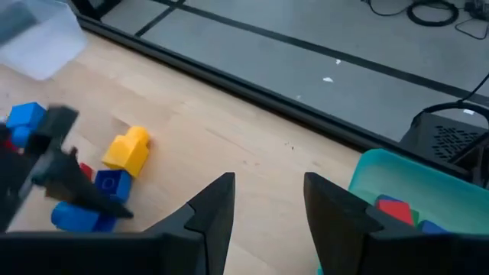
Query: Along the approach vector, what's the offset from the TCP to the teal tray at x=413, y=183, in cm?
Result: That'd be 10.5 cm.
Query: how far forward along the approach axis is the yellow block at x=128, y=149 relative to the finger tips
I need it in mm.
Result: That'd be 164 mm.
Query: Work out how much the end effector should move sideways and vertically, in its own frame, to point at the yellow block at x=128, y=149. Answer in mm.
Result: It's 145 mm to the left and 55 mm down in the gripper's frame.
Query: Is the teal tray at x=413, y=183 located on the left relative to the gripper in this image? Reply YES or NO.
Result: NO.
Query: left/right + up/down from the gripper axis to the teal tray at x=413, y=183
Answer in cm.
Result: The sideways and vertical offset from the gripper's axis to the teal tray at x=413, y=183 is 14.6 cm to the right and 6.5 cm down.
